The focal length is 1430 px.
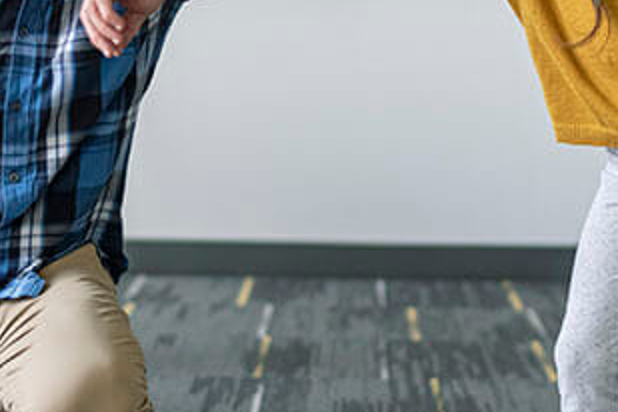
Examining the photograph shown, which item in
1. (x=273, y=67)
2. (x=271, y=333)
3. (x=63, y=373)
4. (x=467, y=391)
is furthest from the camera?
(x=273, y=67)

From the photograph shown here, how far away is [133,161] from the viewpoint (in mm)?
4026

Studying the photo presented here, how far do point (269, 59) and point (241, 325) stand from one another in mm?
934

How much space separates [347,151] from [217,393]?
1405mm

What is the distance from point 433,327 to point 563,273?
0.74 metres

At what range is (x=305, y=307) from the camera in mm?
3632

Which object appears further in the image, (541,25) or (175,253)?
(175,253)

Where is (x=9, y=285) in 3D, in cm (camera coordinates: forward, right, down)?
(172, -36, 9)

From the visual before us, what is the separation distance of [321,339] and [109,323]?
1.59 m

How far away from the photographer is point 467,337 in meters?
3.33

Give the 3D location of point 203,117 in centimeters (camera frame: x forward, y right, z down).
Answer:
(406, -30, -25)

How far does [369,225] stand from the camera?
4.07 metres

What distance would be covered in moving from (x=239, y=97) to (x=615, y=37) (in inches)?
96.9

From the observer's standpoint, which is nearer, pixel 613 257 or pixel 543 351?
pixel 613 257

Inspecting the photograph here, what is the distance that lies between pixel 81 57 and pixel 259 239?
7.85 ft

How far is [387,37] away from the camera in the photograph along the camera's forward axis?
4.01m

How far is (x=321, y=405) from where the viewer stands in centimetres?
270

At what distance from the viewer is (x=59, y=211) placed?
176 cm

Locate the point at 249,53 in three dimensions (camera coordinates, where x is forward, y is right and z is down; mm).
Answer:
(4029, -170, -433)

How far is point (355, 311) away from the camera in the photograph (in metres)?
3.60

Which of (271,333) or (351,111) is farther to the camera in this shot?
(351,111)

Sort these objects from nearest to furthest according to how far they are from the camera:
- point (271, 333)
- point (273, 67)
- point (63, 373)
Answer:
point (63, 373) < point (271, 333) < point (273, 67)

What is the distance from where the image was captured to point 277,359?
3080 millimetres
